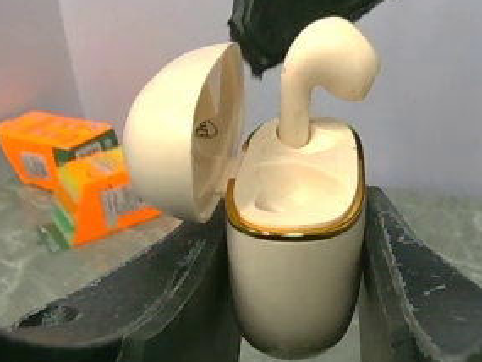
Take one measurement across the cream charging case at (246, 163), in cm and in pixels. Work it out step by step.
Actual size ≈ 5.2 cm
Opposite edges: (171, 63), (353, 306)
Apparent size = √((353 - 171)² + (306 - 63)²) = 304 px
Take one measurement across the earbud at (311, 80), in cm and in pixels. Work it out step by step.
Actual size ≈ 2.1 cm
Opposite edges: (279, 106), (364, 39)
Apparent size = √((364 - 279)² + (106 - 39)²) = 108 px
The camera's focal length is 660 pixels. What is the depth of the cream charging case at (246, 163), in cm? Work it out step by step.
Depth = focal length · actual size / apparent size = 660 · 5.2 / 304 = 11.3 cm
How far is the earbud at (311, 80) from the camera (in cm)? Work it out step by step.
Depth = focal length · actual size / apparent size = 660 · 2.1 / 108 = 12.8 cm
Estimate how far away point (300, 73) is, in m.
0.128
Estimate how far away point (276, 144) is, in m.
0.126
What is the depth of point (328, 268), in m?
0.104
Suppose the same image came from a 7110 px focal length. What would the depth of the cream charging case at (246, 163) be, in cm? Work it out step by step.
Depth = focal length · actual size / apparent size = 7110 · 5.2 / 304 = 121.6 cm
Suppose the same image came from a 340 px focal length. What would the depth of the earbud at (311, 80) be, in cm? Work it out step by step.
Depth = focal length · actual size / apparent size = 340 · 2.1 / 108 = 6.6 cm
